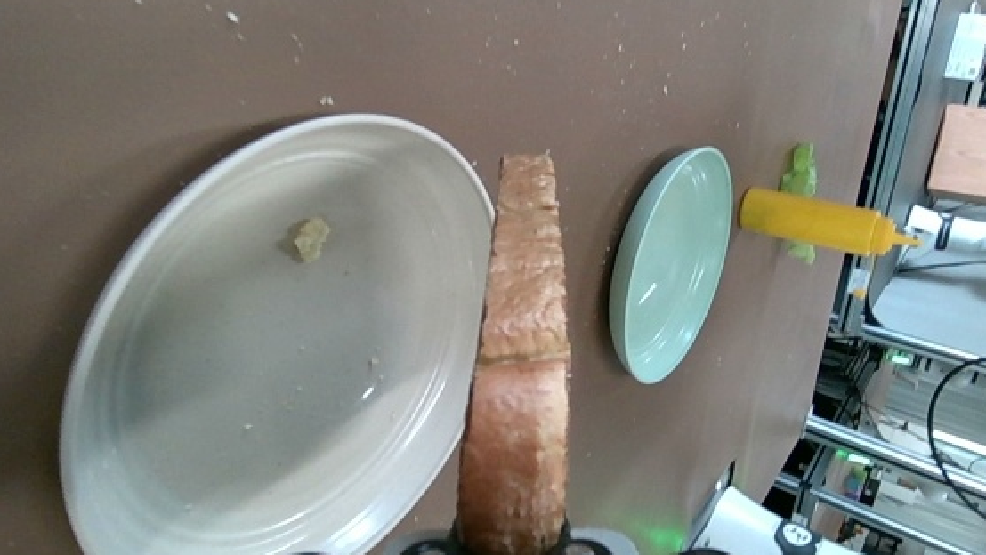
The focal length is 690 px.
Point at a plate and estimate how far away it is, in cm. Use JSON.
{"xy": [673, 242], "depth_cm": 59.2}
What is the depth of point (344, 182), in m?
0.275
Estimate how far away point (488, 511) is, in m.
0.115
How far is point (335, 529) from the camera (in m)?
0.308
